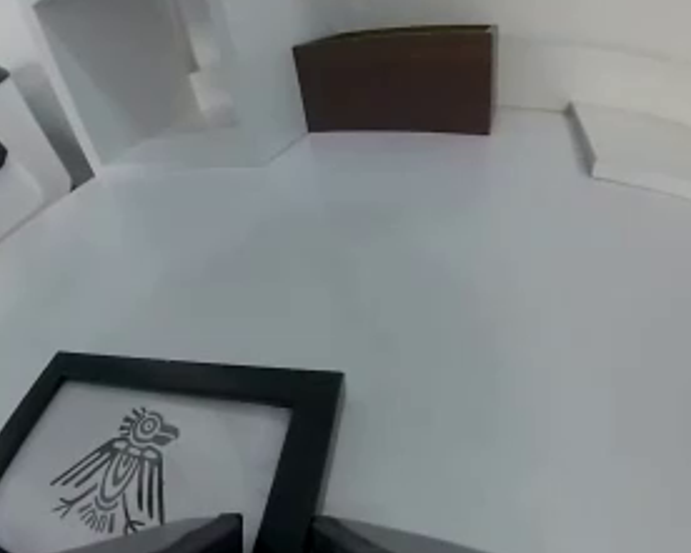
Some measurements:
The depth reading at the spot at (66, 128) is 75.8cm.
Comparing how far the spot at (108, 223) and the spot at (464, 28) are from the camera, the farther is the spot at (464, 28).
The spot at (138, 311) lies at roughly 21.0cm from the camera.
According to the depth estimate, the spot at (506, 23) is 41.0cm from the camera.
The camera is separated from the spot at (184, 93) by 58.0cm.
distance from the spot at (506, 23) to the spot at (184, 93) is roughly 48.7cm
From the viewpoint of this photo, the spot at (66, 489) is 10.7cm away.
